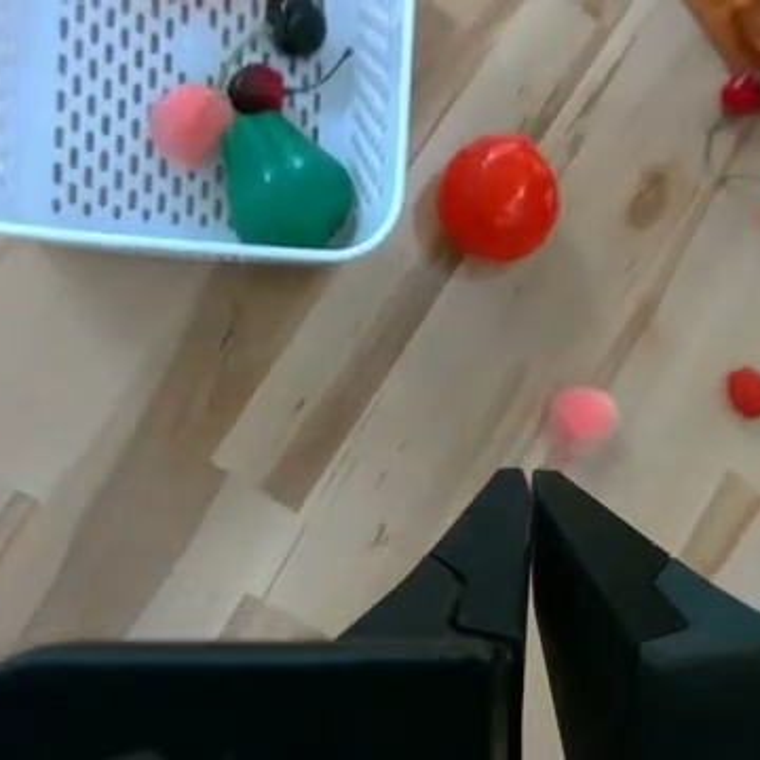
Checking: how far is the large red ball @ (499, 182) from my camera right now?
289mm
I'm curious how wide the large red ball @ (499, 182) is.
51mm
